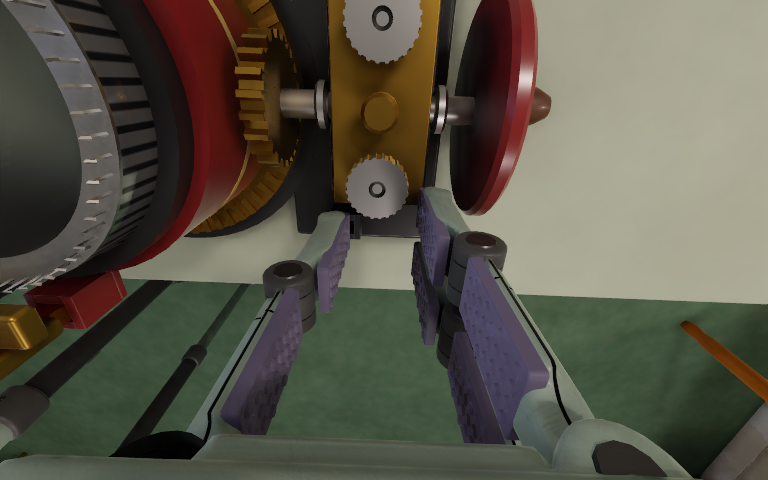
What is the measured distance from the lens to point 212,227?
20.1 centimetres

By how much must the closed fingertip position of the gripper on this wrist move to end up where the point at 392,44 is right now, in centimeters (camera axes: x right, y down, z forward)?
(0.4, -6.8, -2.7)

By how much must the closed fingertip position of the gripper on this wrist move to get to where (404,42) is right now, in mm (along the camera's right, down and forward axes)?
(8, -68, -28)

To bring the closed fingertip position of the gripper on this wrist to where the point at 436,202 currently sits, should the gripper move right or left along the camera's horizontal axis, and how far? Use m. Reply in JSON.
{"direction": "right", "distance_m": 0.020}

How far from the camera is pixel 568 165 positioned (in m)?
0.211

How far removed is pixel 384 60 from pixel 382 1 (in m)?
0.016

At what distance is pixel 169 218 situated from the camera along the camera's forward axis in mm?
114

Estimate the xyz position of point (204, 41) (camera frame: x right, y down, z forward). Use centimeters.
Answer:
(-6.0, -6.7, 10.7)

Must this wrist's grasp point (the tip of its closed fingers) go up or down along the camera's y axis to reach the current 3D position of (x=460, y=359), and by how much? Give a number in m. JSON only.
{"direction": "down", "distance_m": 0.029}

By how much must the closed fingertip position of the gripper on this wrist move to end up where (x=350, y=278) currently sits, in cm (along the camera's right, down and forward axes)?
(-2.6, 2.6, 12.2)

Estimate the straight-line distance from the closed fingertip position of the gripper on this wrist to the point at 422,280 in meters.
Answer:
0.021

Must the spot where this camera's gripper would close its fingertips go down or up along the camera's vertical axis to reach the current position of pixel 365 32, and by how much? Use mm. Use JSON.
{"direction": "up", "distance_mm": 71}

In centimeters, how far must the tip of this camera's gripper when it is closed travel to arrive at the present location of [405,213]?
8.0

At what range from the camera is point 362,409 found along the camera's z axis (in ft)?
4.875

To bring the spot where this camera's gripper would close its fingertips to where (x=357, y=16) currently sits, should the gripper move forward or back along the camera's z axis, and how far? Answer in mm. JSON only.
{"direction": "back", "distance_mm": 31}

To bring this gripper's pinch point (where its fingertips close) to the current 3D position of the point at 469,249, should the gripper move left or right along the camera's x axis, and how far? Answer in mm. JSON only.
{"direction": "right", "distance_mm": 24}

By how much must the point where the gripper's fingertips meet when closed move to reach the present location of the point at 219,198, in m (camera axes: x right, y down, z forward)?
(-0.072, -0.023, 0.010)

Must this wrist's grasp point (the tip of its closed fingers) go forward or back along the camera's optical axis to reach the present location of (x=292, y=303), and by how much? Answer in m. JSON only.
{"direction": "back", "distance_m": 0.046}

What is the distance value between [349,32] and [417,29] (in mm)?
22

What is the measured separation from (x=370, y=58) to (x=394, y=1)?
1.7cm
